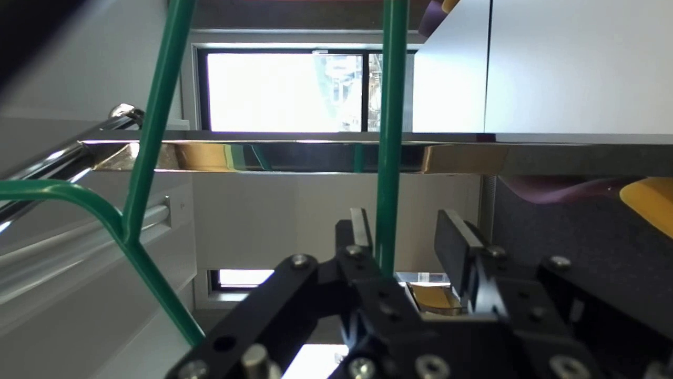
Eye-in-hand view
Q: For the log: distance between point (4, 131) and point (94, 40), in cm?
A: Estimated: 85.5 centimeters.
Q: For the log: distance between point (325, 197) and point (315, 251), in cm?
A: Estimated: 58.4 centimeters.
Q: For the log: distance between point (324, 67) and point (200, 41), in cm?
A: Estimated: 120.8 centimeters.
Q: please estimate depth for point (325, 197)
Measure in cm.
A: 394.4 centimeters, roughly.
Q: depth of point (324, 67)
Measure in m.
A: That's 3.886 meters.
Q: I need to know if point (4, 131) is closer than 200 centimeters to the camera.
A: yes
